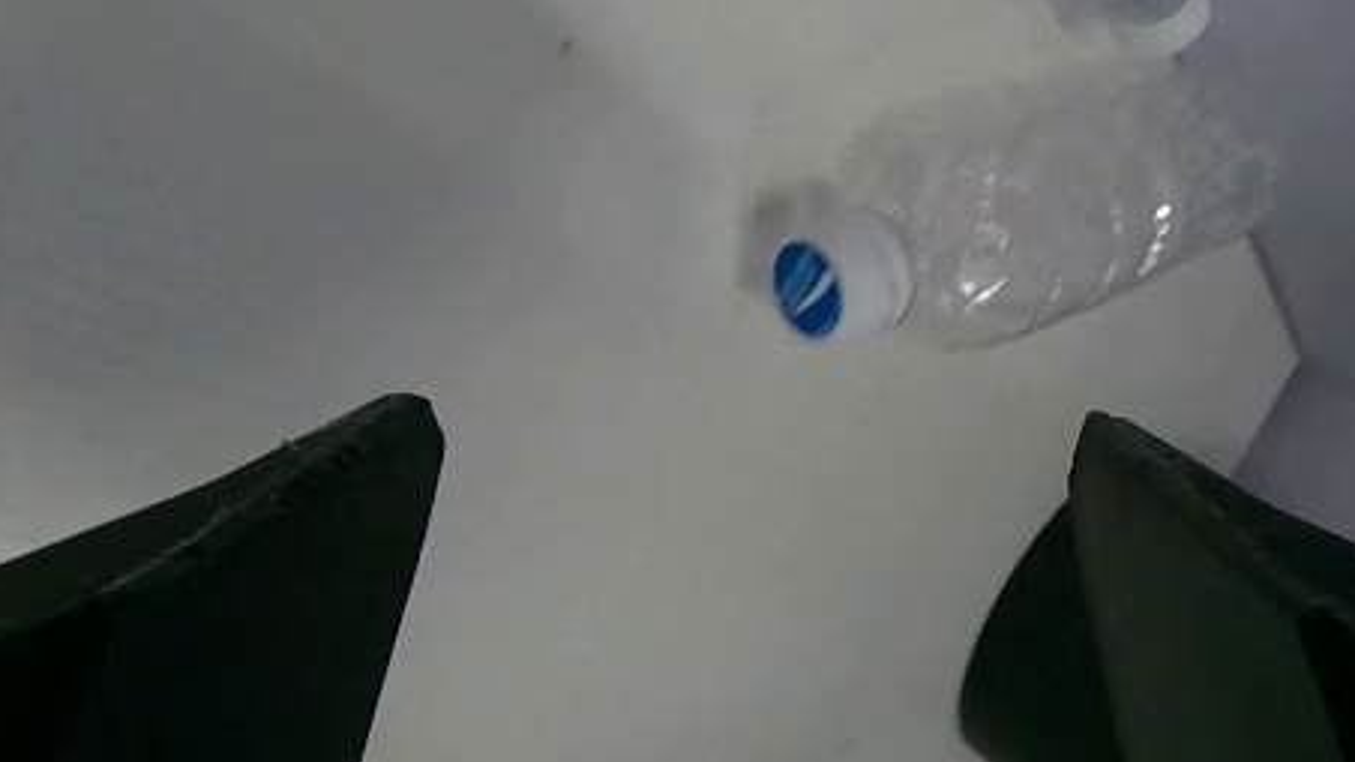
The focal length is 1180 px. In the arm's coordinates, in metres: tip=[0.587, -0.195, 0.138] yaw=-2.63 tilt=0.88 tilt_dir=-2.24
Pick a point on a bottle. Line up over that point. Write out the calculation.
Bottle: pixel (993, 214)
Going straight down, the gripper lands at: (305, 156)
Offset right in the image ≈ 0.152 m
Offset up in the image ≈ -0.057 m
Image right, in the arm's axes = (cos(yaw), sin(yaw)) = (cos(-2.63), sin(-2.63)) = (-0.872, -0.490)
Image up, in the arm's axes = (-sin(yaw), cos(yaw)) = (0.490, -0.872)
Move = offset right * image right + offset up * image up = 0.152 * (-0.872, -0.490) + (-0.057) * (0.490, -0.872) = (-0.160, -0.025) m
New position = tip + move = (0.587, -0.195) + (-0.160, -0.025) = (0.427, -0.220) m
Distance to move = sqrt((-0.160)^2 + (-0.025)^2) = 0.162 m
Already lined up (within 0.02 m)? 0.162 >= 0.02, so no
